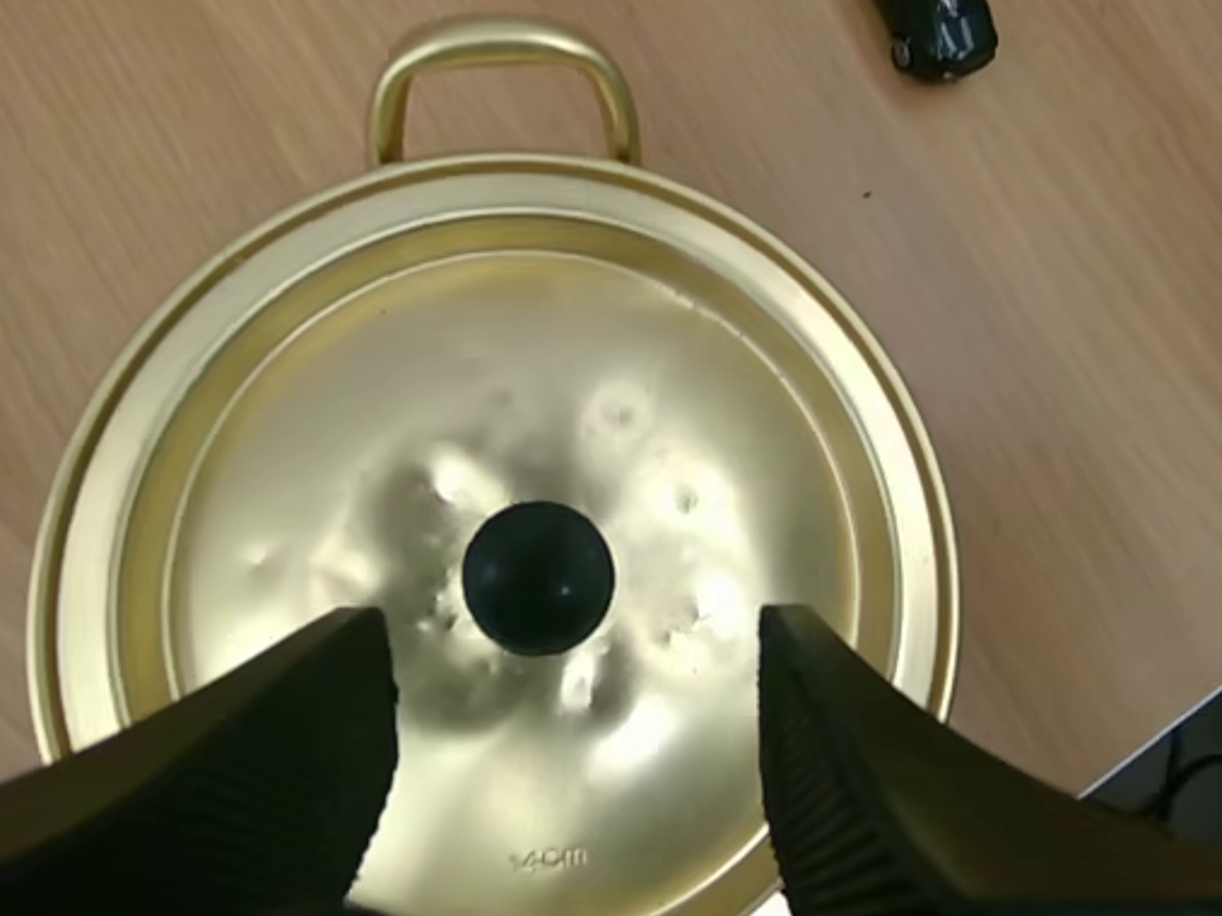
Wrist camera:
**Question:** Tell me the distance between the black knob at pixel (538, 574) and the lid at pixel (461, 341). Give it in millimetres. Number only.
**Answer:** 50

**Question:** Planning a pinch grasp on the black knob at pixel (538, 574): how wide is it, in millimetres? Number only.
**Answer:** 26

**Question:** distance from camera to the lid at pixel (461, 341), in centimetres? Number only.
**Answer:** 18.4

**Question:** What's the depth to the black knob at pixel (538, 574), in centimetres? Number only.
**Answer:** 16.3

